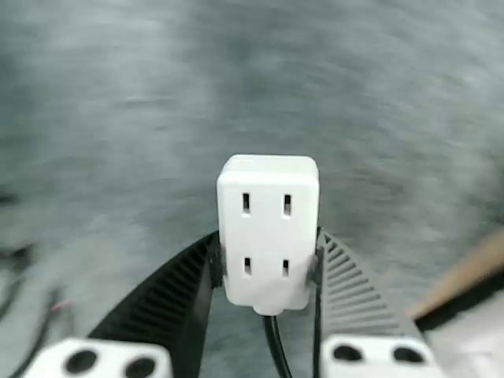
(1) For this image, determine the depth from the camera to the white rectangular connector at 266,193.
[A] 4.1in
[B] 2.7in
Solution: A
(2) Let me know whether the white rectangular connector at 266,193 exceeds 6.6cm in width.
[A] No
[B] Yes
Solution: A
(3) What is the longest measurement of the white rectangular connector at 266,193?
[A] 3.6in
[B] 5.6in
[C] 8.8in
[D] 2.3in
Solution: D
